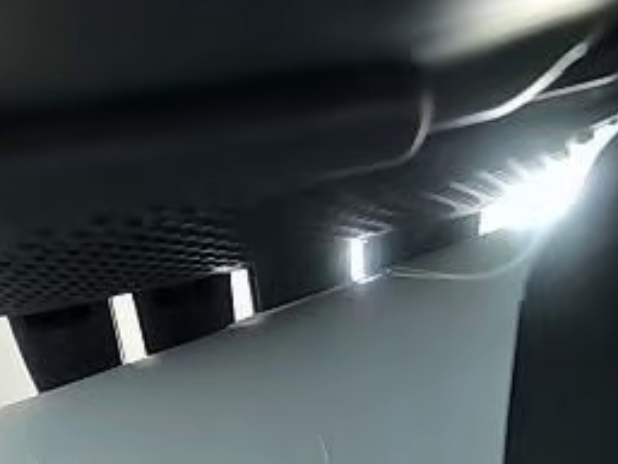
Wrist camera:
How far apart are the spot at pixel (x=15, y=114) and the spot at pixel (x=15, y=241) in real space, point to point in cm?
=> 1.7 cm
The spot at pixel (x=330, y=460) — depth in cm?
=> 8.4 cm
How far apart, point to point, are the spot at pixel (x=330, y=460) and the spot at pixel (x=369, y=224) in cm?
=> 2.8 cm
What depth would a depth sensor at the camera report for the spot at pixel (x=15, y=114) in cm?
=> 5.9 cm
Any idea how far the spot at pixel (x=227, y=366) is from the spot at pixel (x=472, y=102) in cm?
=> 4.3 cm
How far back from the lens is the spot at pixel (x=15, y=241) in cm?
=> 7.1 cm
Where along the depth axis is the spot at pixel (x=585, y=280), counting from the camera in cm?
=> 7.8 cm
